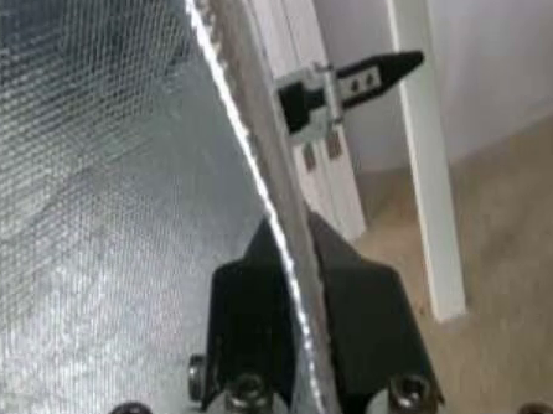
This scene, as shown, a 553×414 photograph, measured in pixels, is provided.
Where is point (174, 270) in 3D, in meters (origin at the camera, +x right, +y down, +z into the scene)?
(-0.030, 0.014, 0.174)

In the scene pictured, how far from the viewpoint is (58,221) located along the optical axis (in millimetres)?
173

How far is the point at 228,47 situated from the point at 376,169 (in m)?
1.38

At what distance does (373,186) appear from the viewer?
1.41 m

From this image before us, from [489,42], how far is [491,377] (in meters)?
0.66

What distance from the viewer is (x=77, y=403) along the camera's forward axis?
0.18m

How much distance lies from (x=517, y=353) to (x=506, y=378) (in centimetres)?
4.4

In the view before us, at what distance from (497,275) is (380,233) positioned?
0.911 ft

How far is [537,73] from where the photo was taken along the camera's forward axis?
1336 millimetres

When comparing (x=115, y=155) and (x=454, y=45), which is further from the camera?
(x=454, y=45)

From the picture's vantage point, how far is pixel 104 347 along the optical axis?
0.18 m

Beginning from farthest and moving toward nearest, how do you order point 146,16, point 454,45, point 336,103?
point 454,45, point 336,103, point 146,16

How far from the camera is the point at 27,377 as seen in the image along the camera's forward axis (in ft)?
0.57

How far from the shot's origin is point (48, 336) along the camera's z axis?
176 millimetres

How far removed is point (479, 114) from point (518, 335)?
558 millimetres

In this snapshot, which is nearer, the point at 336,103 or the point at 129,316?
the point at 129,316

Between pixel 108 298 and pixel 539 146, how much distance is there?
1.25m

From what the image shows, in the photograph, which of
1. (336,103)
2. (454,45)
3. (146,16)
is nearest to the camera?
(146,16)

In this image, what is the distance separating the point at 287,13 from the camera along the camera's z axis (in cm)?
118.8

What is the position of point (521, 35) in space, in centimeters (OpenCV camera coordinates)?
(51.8, -27.3, 130.9)

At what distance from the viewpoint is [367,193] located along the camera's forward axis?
1.38m

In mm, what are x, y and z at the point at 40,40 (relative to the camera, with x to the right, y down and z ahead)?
(-62, -33, 154)
